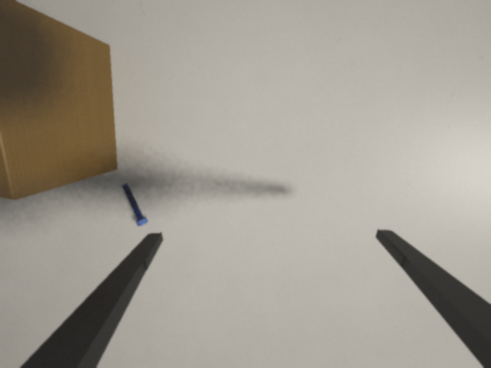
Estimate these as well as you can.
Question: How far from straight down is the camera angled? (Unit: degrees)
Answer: 17

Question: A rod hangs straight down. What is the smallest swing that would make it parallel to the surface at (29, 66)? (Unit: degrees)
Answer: 0

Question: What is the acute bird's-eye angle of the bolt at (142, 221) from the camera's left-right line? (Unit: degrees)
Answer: 72

